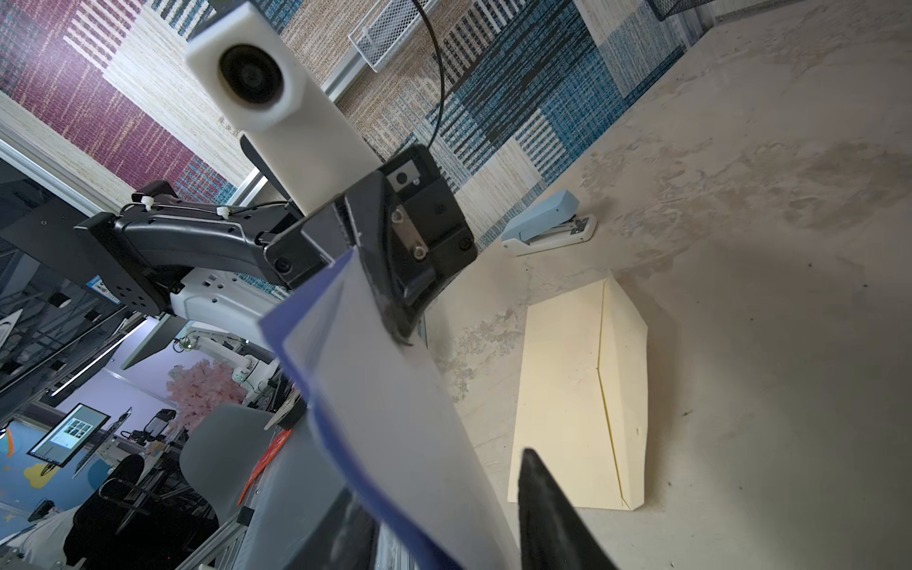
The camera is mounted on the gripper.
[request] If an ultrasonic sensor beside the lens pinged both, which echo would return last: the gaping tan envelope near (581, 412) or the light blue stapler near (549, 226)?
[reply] The light blue stapler.
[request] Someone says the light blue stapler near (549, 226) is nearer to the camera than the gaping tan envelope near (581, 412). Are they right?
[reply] No.
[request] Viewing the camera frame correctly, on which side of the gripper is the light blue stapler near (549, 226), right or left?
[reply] Right.
